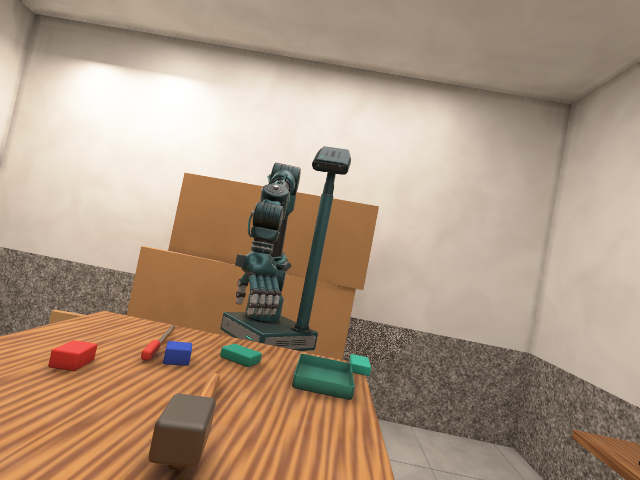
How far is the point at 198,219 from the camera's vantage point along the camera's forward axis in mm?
2317

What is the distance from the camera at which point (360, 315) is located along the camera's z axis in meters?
2.567

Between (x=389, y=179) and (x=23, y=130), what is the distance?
2.938 meters

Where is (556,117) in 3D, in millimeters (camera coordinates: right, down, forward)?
(1796, -930, 2582)

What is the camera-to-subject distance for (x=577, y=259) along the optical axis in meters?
2.205

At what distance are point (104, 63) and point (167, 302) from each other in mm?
2023

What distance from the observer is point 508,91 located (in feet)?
8.437

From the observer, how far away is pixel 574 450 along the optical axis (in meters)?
1.941

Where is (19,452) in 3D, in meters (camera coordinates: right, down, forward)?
(-0.396, 0.280, 0.448)

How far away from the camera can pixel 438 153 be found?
2.601m

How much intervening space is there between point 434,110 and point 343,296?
1.600 metres

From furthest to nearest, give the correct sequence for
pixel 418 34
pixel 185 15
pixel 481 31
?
pixel 185 15, pixel 418 34, pixel 481 31

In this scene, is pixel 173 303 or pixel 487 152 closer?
pixel 173 303

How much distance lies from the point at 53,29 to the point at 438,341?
391.8 cm

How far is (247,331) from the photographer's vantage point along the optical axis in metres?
1.312

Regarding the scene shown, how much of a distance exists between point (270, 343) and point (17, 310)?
2.594m

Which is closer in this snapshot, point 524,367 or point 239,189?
point 239,189

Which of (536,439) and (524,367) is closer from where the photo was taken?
(536,439)

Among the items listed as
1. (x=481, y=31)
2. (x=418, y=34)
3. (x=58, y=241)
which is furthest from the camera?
(x=58, y=241)

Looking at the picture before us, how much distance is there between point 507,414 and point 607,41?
247.8 centimetres

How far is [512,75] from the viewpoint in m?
2.371

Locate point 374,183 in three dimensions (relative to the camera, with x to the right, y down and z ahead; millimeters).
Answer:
(418, -433, 2607)

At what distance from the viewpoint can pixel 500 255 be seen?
2.551 meters
